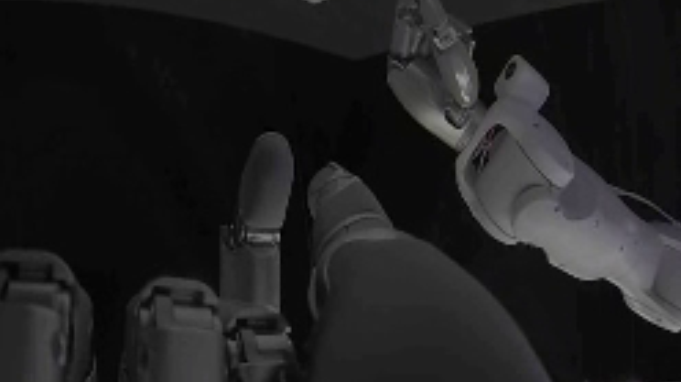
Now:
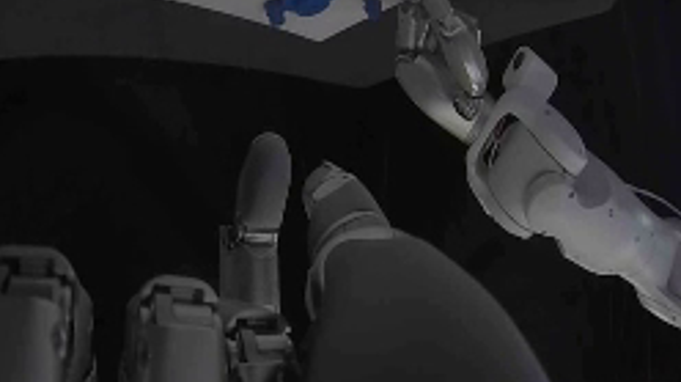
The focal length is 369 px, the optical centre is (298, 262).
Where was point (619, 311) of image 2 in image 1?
[604, 313]
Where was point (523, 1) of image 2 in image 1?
out of view
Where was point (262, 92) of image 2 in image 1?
[254, 53]
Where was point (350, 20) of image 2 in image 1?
out of view
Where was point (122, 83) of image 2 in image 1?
[111, 32]
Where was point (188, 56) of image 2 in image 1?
[179, 9]
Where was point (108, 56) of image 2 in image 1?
[98, 3]
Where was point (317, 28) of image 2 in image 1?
out of view
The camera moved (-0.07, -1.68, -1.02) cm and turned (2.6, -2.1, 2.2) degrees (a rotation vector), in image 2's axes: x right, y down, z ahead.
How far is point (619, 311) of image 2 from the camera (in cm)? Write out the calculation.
In image 1: (604, 313)
Lens distortion: too large to triangulate
Depth by eye ≈ 98.5 cm
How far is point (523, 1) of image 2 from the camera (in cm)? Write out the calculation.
In image 1: out of view, so can't triangulate
Depth by eye ≈ 47.4 cm
